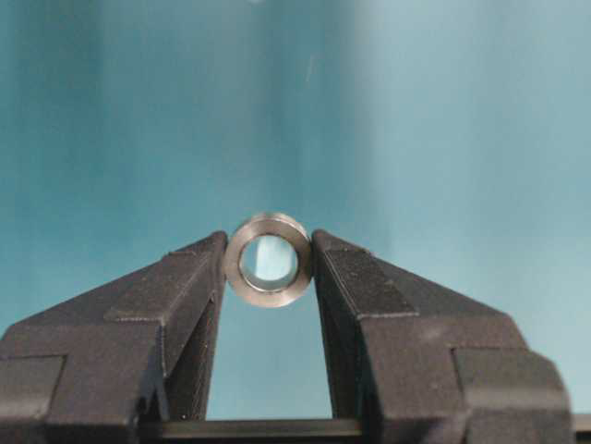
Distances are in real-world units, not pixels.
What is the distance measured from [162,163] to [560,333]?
15.2 cm

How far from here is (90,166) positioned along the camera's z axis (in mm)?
203

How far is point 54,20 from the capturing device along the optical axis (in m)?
0.203

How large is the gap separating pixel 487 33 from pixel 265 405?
0.152m

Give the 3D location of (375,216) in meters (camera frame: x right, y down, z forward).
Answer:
(0.032, 0.000, 0.206)

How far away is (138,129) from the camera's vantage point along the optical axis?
204 millimetres

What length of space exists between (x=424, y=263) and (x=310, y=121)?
0.064m

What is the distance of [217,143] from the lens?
8.07 inches

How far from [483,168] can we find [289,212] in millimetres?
71

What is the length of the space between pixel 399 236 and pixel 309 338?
0.155 ft

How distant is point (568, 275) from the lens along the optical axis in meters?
0.207

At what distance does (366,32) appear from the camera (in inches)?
8.13

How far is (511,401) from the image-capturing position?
0.217 ft

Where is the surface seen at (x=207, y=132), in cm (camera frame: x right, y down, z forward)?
(-2.7, -3.0, 20.5)

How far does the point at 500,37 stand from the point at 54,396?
0.194 m

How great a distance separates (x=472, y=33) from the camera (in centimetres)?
20.8

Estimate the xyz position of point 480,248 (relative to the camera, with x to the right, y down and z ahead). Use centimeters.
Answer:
(6.9, 1.1, 20.6)

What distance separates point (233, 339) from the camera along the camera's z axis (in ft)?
0.663
